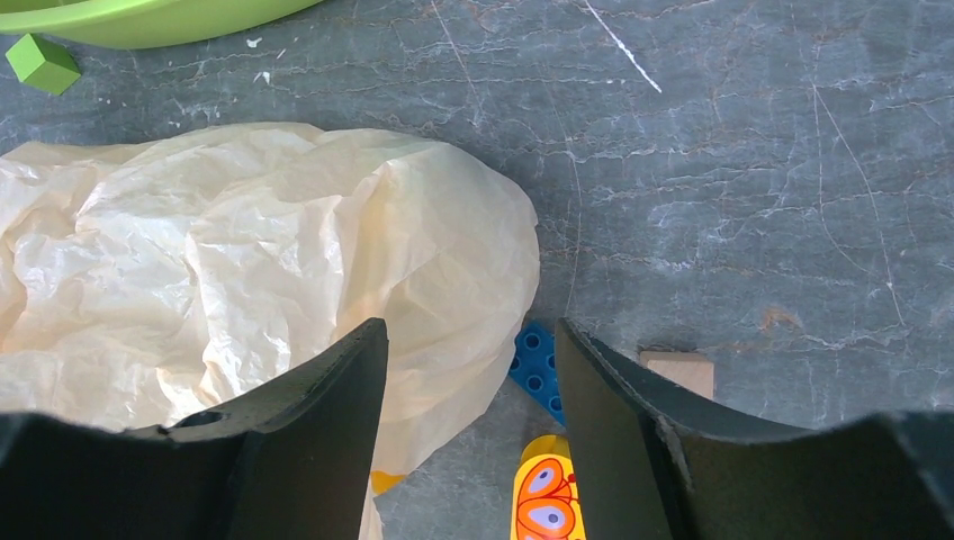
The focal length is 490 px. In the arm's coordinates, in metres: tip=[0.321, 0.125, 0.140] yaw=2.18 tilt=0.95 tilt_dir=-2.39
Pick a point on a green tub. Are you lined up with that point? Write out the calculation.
Green tub: at (107, 23)
Going straight down, the gripper lands at: (498, 318)
Gap right in the image ~ -0.208 m
Gap up in the image ~ 0.155 m
Image right, in the arm's axes = (cos(yaw), sin(yaw)) = (cos(2.18), sin(2.18)) = (-0.572, 0.820)
Image up, in the arm's axes = (-sin(yaw), cos(yaw)) = (-0.820, -0.572)
Move = gap right * image right + gap up * image up = -0.208 * (-0.572, 0.820) + 0.155 * (-0.820, -0.572) = (-0.008, -0.259) m
Goal = tip + move = (0.321, 0.125) + (-0.008, -0.259) = (0.313, -0.134) m
Distance to move = sqrt((-0.008)**2 + (-0.259)**2) = 0.259 m
Lined up (within 0.02 m)? 0.259 >= 0.02, so no
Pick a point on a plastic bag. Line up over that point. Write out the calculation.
Plastic bag: at (209, 246)
Going straight down, the gripper lands at: (498, 318)
Gap right in the image ~ -0.090 m
Gap up in the image ~ 0.026 m
Image right, in the arm's axes = (cos(yaw), sin(yaw)) = (cos(2.18), sin(2.18)) = (-0.572, 0.820)
Image up, in the arm's axes = (-sin(yaw), cos(yaw)) = (-0.820, -0.572)
Move = gap right * image right + gap up * image up = -0.090 * (-0.572, 0.820) + 0.026 * (-0.820, -0.572) = (0.030, -0.089) m
Goal = tip + move = (0.321, 0.125) + (0.030, -0.089) = (0.351, 0.036) m
Distance to move = sqrt(0.030**2 + (-0.089)**2) = 0.094 m
Lined up already (within 0.02 m)? 0.094 >= 0.02, so no
